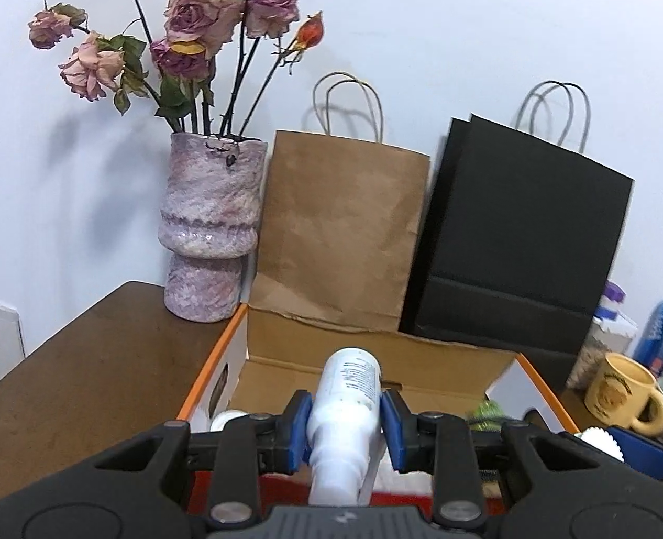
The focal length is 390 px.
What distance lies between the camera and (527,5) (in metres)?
0.432

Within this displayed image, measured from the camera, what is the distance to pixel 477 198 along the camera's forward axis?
1.410ft

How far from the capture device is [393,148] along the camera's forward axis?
0.472 metres

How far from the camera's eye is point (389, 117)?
51.0 centimetres

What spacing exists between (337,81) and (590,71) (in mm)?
397

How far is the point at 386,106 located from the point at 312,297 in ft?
0.928

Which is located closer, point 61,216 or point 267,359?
point 267,359

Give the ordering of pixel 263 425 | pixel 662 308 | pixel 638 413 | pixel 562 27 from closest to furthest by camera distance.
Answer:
pixel 263 425
pixel 638 413
pixel 562 27
pixel 662 308

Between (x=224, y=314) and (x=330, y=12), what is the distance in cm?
44.9

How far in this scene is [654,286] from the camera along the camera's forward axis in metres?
0.545

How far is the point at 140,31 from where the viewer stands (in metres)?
0.473

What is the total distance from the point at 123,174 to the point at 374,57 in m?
0.422

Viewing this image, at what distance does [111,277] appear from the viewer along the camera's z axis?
0.611 meters

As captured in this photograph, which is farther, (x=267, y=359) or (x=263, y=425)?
(x=267, y=359)

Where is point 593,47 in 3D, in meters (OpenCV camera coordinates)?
(0.403, -0.363, 0.437)

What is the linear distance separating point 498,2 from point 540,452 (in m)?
0.600

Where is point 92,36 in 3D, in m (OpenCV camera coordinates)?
(-0.255, -0.254, 0.304)

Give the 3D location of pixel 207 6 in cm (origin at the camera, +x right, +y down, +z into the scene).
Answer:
(-11.6, -24.6, 29.0)

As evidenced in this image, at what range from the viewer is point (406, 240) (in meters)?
0.496

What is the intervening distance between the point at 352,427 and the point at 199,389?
174 mm

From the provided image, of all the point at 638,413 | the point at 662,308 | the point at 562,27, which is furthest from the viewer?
the point at 662,308

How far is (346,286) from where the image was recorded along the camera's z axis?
50.3cm
